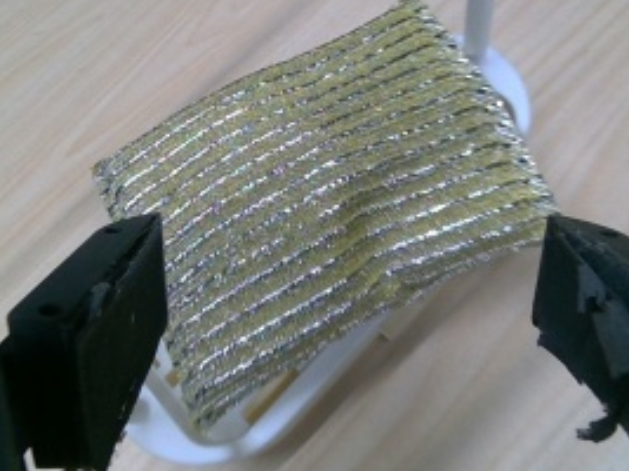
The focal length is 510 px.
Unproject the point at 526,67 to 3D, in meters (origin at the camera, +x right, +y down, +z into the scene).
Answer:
(0.080, -0.064, 0.192)

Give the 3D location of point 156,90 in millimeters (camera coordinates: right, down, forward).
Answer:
(-70, -64, 222)

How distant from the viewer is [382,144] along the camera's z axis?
15.8 cm

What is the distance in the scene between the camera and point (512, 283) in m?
0.169

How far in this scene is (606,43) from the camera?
18.9 centimetres

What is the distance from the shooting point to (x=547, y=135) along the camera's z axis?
18.2cm

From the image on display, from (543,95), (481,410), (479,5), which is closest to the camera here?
(479,5)

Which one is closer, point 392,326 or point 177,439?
point 177,439

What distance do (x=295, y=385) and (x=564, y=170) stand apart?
116 mm

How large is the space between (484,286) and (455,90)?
0.210ft

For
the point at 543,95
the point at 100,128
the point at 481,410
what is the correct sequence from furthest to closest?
the point at 100,128, the point at 543,95, the point at 481,410

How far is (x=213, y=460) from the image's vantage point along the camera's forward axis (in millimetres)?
144

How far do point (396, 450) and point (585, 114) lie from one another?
0.437 ft

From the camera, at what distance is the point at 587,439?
0.145m

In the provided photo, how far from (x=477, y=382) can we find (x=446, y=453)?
0.076 ft

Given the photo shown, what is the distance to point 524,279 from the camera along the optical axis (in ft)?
0.554

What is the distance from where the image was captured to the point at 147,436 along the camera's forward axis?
0.150 m

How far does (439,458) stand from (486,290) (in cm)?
5.4

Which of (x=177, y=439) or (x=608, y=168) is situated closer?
(x=177, y=439)

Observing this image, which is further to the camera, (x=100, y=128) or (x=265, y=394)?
(x=100, y=128)

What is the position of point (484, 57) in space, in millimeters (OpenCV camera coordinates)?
(55, -58, 166)

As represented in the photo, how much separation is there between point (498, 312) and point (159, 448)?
0.368 ft

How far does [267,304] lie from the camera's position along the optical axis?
149mm
